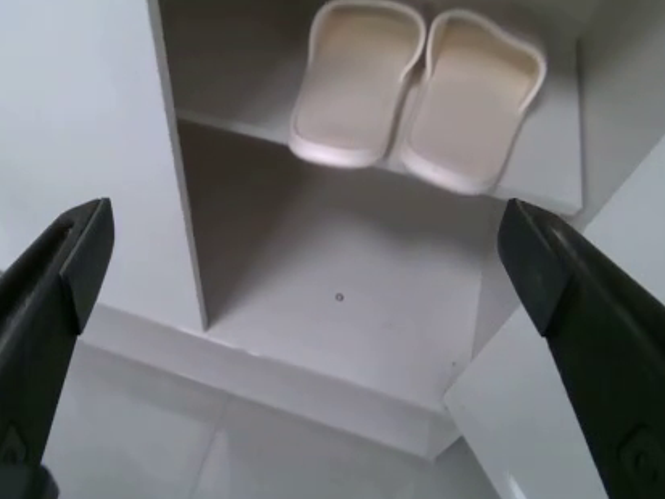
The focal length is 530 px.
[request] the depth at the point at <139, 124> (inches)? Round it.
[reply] 14
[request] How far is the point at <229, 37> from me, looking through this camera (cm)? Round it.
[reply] 47
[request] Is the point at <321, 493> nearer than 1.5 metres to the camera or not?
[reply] Yes
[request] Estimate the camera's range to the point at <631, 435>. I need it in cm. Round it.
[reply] 9
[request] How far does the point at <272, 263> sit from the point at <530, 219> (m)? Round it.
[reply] 0.51
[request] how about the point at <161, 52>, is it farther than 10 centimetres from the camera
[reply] Yes
